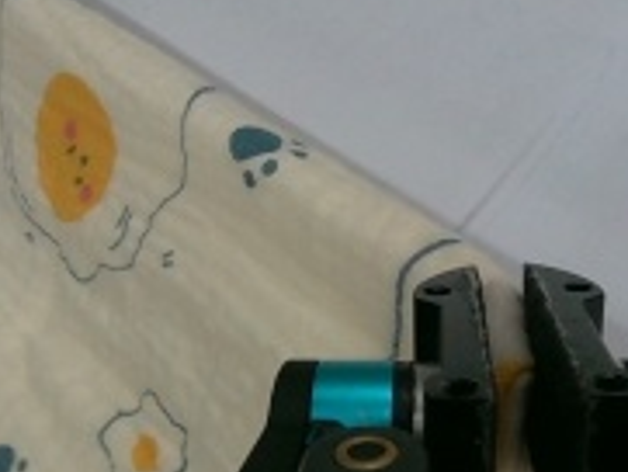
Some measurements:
**Question:** Depth order question: does the surface at (289, 452) come after the surface at (202, 362) going away from the camera?
a. No b. Yes
**Answer:** a

**Question:** Depth order question: does the surface at (185, 32) come after the surface at (150, 286) going away from the camera?
a. Yes b. No
**Answer:** a

**Question:** Is the surface at (560, 19) at less than 10 centimeters from the camera?
a. Yes b. No
**Answer:** b

**Question:** Let me know the depth of the surface at (501, 71).
a. 29.0 centimeters b. 19.7 centimeters c. 13.4 centimeters
**Answer:** b

**Question:** Report the depth value at the surface at (116, 400).
a. 11.9 centimeters b. 19.7 centimeters
**Answer:** b

